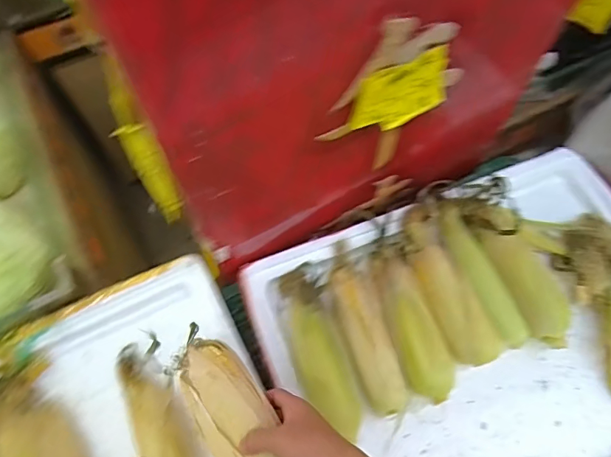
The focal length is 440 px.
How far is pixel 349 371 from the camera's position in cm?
57.7

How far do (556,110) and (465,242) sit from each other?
0.36 meters

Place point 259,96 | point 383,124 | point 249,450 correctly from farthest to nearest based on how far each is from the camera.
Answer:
point 383,124, point 249,450, point 259,96

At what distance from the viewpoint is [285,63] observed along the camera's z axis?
365mm

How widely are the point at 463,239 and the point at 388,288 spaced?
13.8cm

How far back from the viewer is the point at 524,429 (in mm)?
587

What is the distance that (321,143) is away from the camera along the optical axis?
50.1 cm

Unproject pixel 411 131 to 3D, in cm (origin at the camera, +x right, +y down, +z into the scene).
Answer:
(17.0, -15.6, 71.2)

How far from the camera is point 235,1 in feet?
0.97

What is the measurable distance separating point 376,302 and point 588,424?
1.049 feet

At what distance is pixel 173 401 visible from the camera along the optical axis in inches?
20.91

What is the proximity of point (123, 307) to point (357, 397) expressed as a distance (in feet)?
1.11

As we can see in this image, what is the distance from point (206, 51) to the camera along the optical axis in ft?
1.03

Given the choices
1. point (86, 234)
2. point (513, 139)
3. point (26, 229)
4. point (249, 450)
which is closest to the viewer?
point (249, 450)

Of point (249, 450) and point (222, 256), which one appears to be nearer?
point (249, 450)

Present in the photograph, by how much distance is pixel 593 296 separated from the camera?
629 mm

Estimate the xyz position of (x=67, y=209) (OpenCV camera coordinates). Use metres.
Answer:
(-0.381, -0.030, 0.710)

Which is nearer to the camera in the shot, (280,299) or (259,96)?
(259,96)

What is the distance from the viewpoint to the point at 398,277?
625 mm

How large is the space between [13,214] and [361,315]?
51.5 cm

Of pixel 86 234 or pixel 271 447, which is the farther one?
pixel 86 234

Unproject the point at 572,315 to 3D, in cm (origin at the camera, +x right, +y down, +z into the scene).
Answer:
(38.5, 12.6, 63.9)

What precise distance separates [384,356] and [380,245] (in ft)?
0.56
